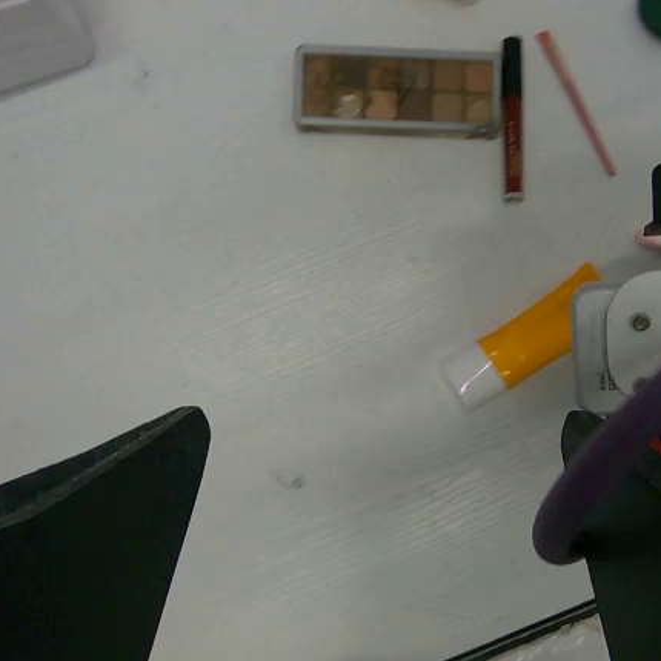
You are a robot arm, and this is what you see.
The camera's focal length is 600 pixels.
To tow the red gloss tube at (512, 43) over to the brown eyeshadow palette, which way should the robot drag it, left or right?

Left

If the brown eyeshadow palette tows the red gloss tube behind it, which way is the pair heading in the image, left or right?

Left

